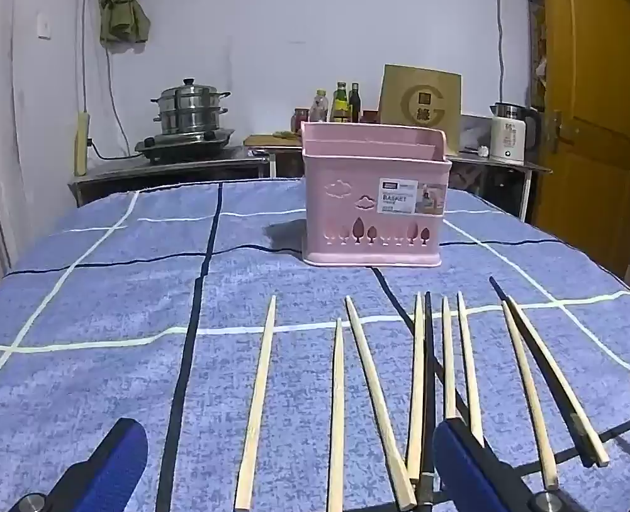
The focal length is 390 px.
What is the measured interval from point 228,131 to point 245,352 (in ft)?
4.33

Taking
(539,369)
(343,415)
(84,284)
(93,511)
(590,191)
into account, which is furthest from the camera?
(590,191)

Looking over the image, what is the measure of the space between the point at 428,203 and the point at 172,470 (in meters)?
0.32

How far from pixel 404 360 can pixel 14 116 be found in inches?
49.16

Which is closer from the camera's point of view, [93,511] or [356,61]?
[93,511]

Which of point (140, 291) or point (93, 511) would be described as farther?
point (140, 291)

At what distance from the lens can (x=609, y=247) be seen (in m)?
1.61

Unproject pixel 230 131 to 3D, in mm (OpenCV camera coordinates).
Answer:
(-318, -492, 1431)

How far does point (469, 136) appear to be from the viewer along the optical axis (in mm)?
1537

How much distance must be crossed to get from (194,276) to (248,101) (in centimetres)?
149.2

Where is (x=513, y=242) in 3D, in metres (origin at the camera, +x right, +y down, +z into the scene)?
(0.270, -0.027, 0.478)

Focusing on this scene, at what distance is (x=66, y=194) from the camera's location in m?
1.18

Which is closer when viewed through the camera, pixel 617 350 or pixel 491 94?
pixel 617 350

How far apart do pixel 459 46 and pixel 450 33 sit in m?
0.08

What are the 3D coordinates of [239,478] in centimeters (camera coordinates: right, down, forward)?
(-3.4, 10.2, 15.5)

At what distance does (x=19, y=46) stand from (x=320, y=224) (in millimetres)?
1195

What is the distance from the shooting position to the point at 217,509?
0.14m

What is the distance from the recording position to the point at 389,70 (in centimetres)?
124.1

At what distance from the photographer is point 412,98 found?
49.21 inches

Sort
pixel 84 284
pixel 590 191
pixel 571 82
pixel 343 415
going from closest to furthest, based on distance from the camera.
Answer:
1. pixel 343 415
2. pixel 84 284
3. pixel 571 82
4. pixel 590 191

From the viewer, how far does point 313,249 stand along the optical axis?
0.39m

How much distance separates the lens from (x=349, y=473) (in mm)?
162

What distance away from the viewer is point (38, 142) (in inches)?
38.78
